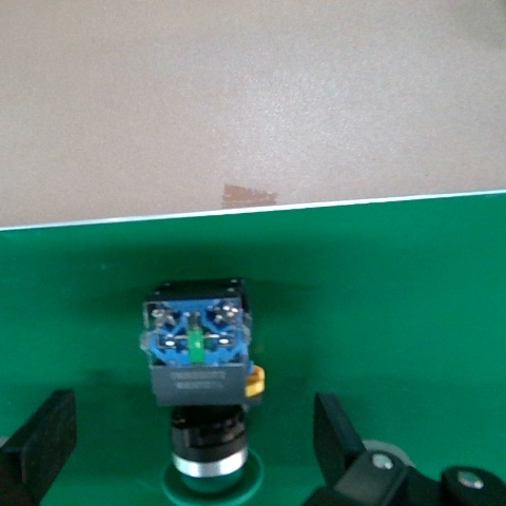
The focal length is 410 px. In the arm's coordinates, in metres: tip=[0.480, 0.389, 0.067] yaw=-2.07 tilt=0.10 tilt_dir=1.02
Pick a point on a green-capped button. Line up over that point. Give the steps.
Green-capped button: pixel (199, 368)
Where the gripper would land: (198, 403)
Gap right in the picture ~ 0.004 m
Gap up in the picture ~ 0.022 m
Picture right, in the arm's axes = (cos(yaw), sin(yaw)) = (cos(-2.07), sin(-2.07)) = (-0.479, -0.878)
Picture up, in the arm's axes = (-sin(yaw), cos(yaw)) = (0.878, -0.479)
Move = gap right * picture right + gap up * picture up = 0.004 * (-0.479, -0.878) + 0.022 * (0.878, -0.479) = (0.017, -0.014) m
Goal = tip + move = (0.480, 0.389) + (0.017, -0.014) = (0.497, 0.375) m
Distance to move = sqrt(0.017**2 + (-0.014)**2) = 0.022 m
Already lined up (within 0.02 m)? 0.022 >= 0.02, so no
